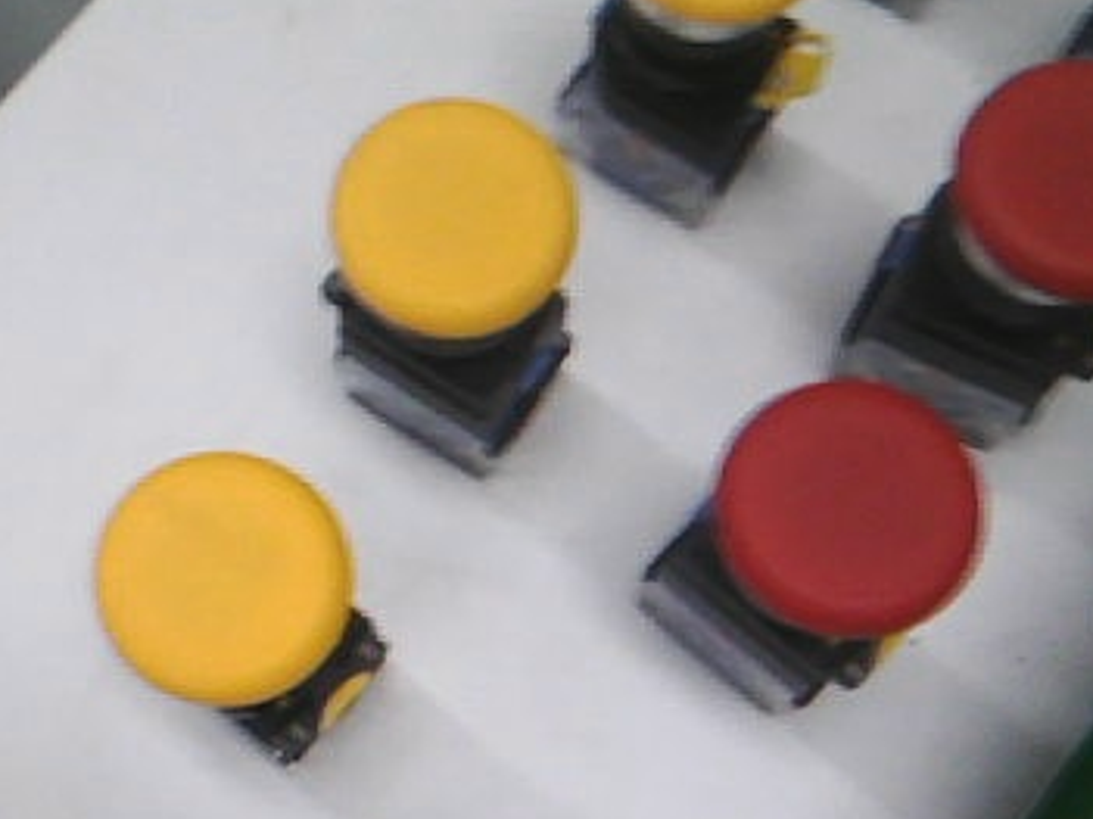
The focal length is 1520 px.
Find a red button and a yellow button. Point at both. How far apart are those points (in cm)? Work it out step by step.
Red button: pixel (845, 518), depth ≈ 21.9 cm
Yellow button: pixel (453, 207), depth ≈ 23.1 cm
Offset in the image plane ≈ 7.3 cm
Depth offset = 23.1 - 21.9 = 1.2 cm
Total distance = √(offset in the image plane² + depth offset²) = √(7.3² + 1.2²) = 7.4 cm
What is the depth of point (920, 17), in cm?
31.5
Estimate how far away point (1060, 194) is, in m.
0.228
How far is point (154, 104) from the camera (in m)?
0.319
